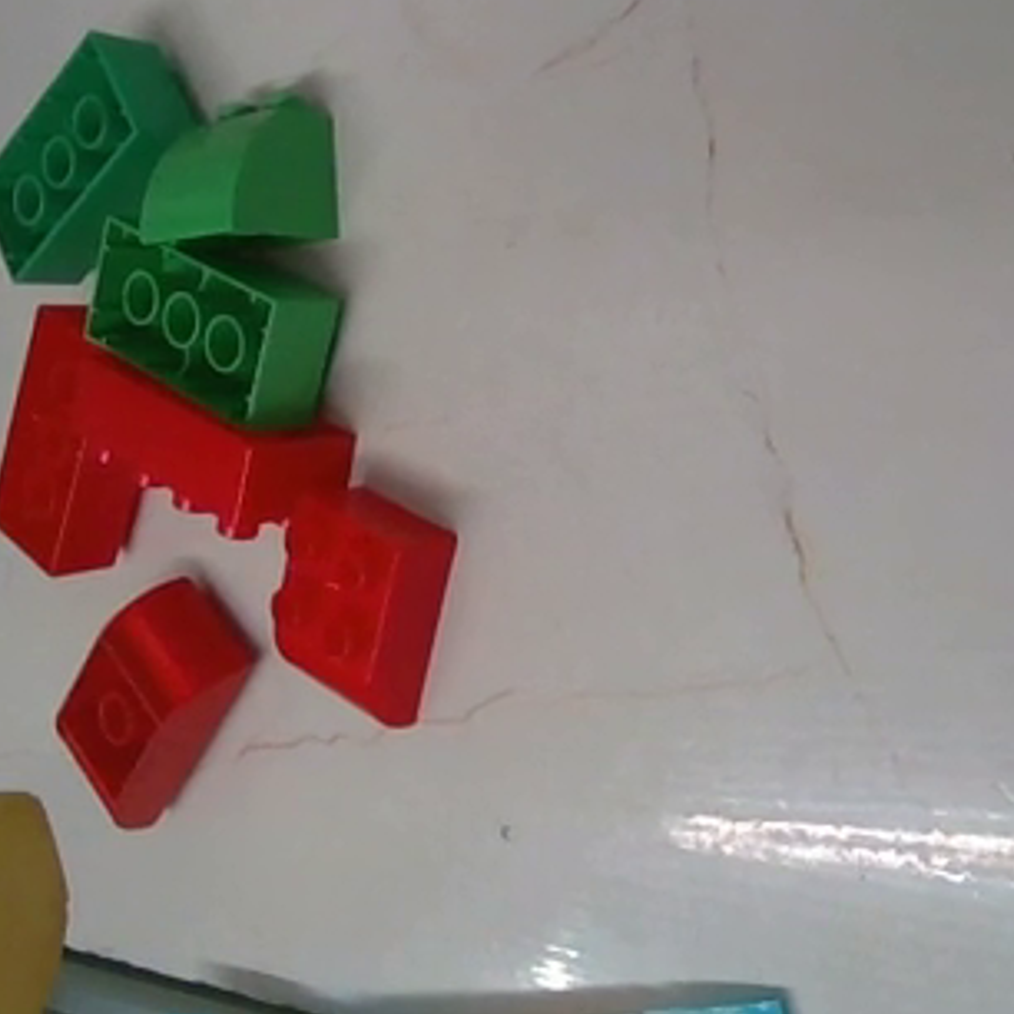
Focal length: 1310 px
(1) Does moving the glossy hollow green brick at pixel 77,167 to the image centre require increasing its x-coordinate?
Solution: yes
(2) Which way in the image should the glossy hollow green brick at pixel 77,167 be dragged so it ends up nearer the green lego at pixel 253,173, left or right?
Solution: right
